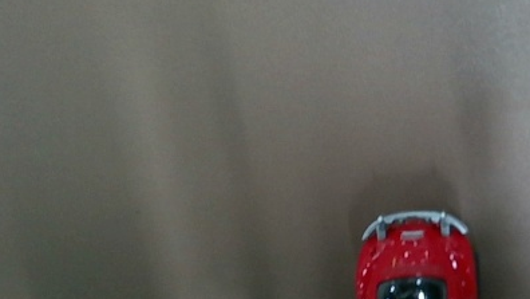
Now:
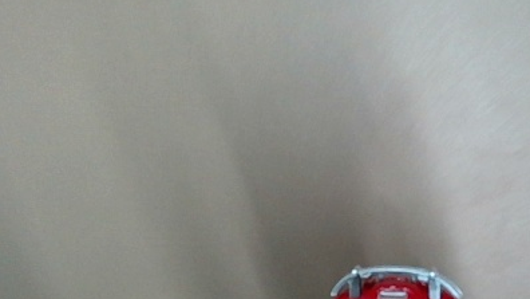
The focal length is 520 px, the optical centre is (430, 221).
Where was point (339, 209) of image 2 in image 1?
[505, 74]
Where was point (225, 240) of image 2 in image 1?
[364, 86]
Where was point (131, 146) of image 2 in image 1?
out of view
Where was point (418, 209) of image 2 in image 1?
out of view
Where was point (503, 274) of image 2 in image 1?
out of view
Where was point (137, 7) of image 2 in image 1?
out of view
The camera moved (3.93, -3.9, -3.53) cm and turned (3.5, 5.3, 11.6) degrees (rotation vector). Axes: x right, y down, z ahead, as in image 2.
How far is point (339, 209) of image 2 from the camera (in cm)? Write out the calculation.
In image 1: (505, 74)
Lens distortion: small
Without the rotation = (505, 74) rotated by (-3.5, -5.3, -11.6) degrees = (429, 101)
Disparity in y = 101 - 209 = -108 px
Pixels from centre = 101 - 221 = -120 px
Depth = (focal length × move down - pixels from centre × move ahead) / disparity = (520 × (-3.9) - (-120) × (-3.53)) / (-108) = (-2028 - 423.6) / (-108) = -2451.6 / (-108) = 22.7 cm
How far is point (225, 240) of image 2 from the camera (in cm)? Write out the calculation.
In image 1: (364, 86)
Lens distortion: small
Without the rotation = (364, 86) rotated by (-3.5, -5.3, -11.6) degrees = (293, 138)
Disparity in y = 138 - 240 = -102 px
Pixels from centre = 138 - 221 = -83 px
Depth = (focal length × move down - pixels from centre × move ahead) / disparity = (520 × (-3.9) - (-83) × (-3.53)) / (-102) = (-2028 - 292.99) / (-102) = -2320.99 / (-102) = 22.8 cm
